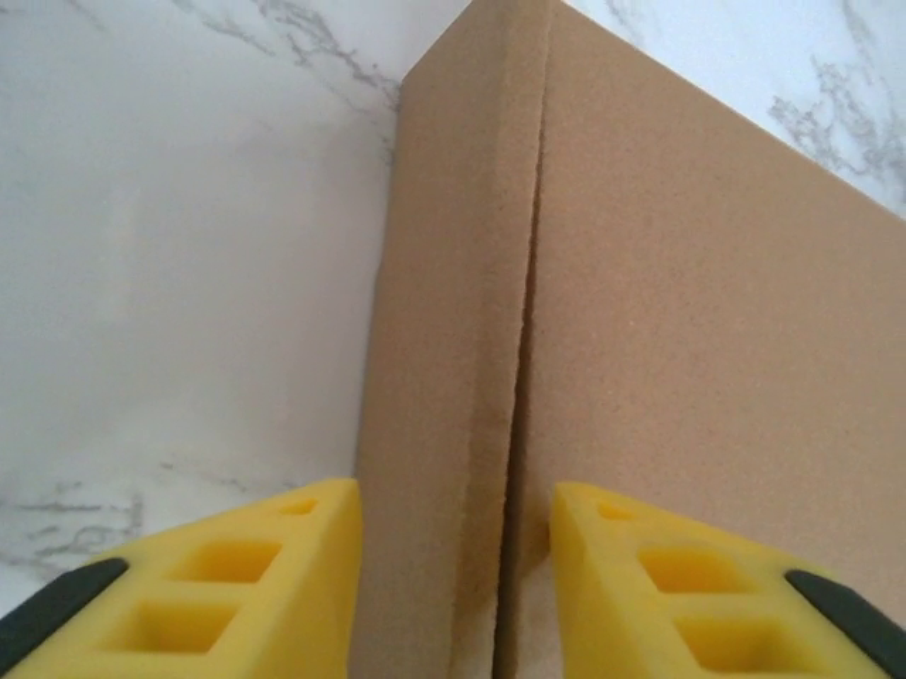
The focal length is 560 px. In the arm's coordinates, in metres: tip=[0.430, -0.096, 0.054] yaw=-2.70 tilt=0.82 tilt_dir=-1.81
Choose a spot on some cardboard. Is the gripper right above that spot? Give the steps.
Cardboard: pixel (702, 364)
Going straight down, the gripper lands at: (456, 509)
Error right in the image ~ 0.064 m
Error up in the image ~ 0.026 m
Image right, in the arm's axes = (cos(yaw), sin(yaw)) = (cos(-2.70), sin(-2.70)) = (-0.904, -0.427)
Image up, in the arm's axes = (-sin(yaw), cos(yaw)) = (0.427, -0.904)
Move = error right * image right + error up * image up = 0.064 * (-0.904, -0.427) + 0.026 * (0.427, -0.904) = (-0.047, -0.051) m
Goal = tip + move = (0.430, -0.096) + (-0.047, -0.051) = (0.383, -0.147) m
Distance to move = sqrt((-0.047)**2 + (-0.051)**2) = 0.069 m
Lined up (within 0.02 m)? 0.069 >= 0.02, so no
